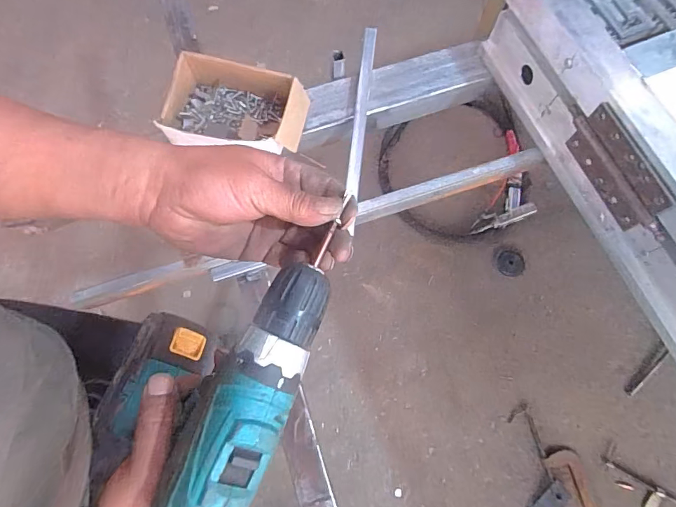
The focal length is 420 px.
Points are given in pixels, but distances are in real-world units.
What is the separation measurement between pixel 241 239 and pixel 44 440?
229 mm

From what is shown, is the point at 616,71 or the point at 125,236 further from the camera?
the point at 125,236

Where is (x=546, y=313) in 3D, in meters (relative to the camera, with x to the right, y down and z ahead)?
(0.696, 0.201, 1.409)

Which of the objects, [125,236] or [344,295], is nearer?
[344,295]

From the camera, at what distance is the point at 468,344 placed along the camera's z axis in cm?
138.2

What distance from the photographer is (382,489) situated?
128.2cm

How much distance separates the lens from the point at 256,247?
313 mm

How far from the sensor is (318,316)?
0.263m

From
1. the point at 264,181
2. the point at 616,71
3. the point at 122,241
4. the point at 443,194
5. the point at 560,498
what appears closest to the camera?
the point at 264,181

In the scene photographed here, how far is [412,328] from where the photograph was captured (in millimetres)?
1405

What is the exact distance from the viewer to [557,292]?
1.427m

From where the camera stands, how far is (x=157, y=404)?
10.85 inches

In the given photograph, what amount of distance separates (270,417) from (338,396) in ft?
3.845

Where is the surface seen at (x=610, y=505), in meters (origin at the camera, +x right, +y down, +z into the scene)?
(0.813, 0.752, 1.256)

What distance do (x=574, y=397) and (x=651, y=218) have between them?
3.355 ft

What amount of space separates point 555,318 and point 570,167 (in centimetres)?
93.6

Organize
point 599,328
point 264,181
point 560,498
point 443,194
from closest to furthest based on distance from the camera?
point 264,181
point 443,194
point 560,498
point 599,328

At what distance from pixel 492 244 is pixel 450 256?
6.35 inches

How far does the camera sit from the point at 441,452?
4.222 ft

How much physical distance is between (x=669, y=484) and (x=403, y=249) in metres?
1.065

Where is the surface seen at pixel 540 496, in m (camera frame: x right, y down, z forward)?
(0.594, 0.714, 1.235)

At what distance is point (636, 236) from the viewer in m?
0.565

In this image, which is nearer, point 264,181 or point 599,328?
point 264,181
